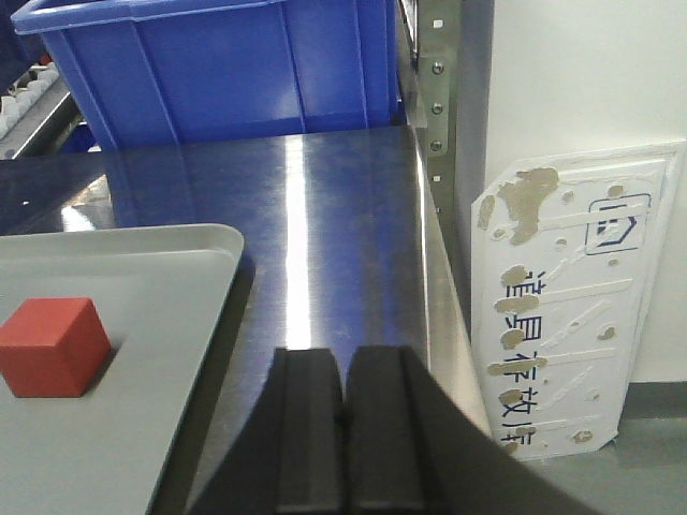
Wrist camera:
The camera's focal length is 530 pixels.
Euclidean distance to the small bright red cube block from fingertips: 180 mm
